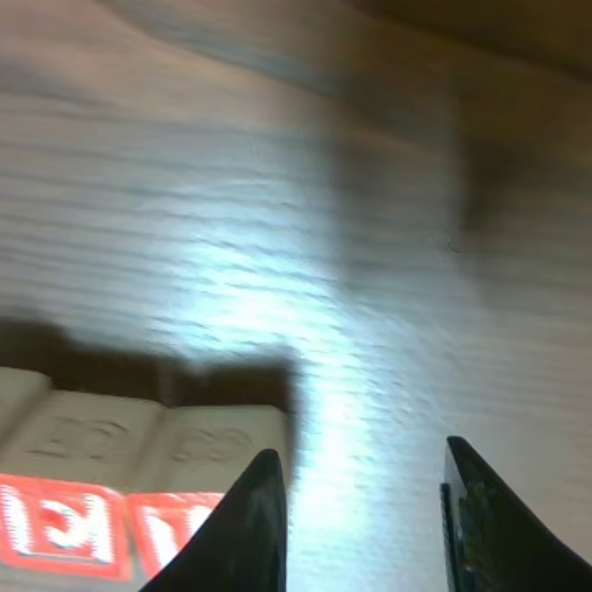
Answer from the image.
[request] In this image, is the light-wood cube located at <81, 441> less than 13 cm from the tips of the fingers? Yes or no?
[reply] Yes
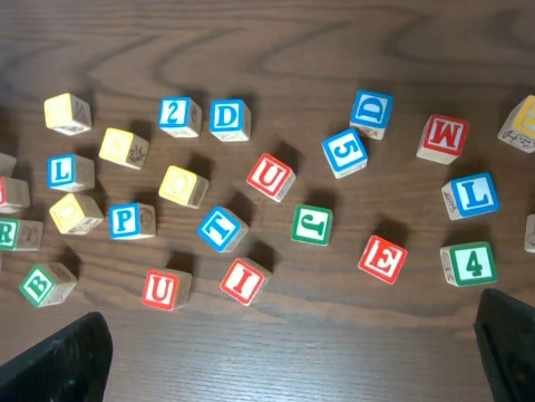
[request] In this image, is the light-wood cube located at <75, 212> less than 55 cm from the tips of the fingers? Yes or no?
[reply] Yes
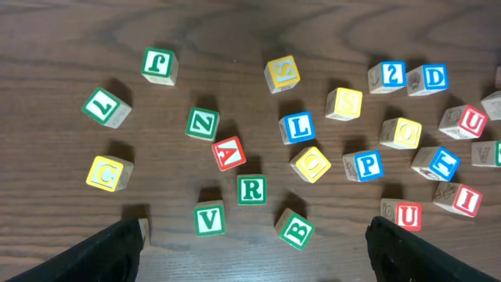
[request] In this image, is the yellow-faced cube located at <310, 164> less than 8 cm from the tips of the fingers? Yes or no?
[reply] No
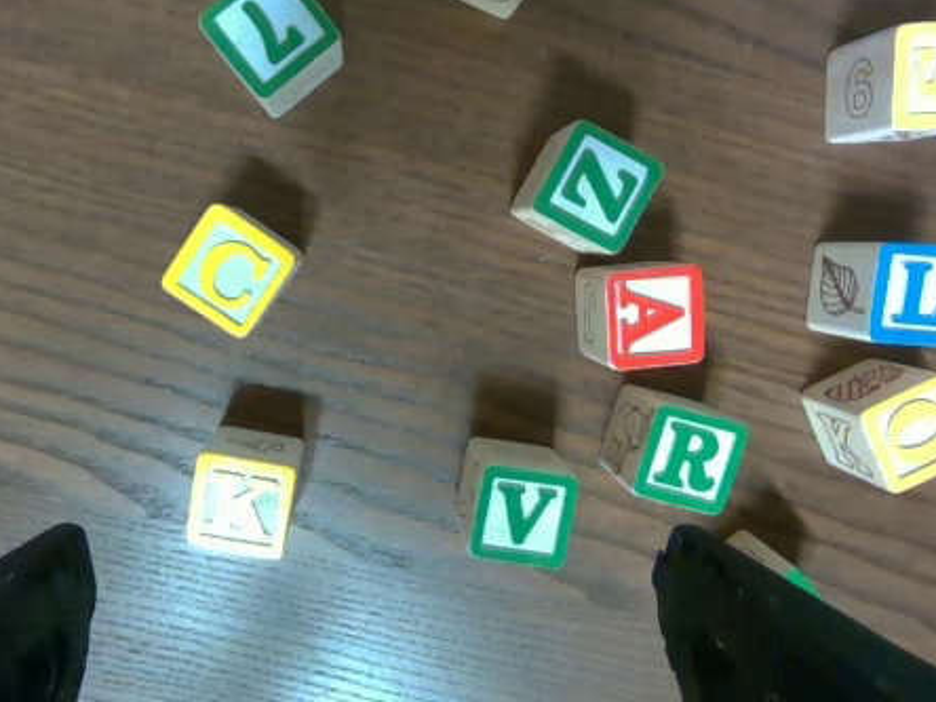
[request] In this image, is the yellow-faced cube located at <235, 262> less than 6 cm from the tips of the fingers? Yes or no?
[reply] No
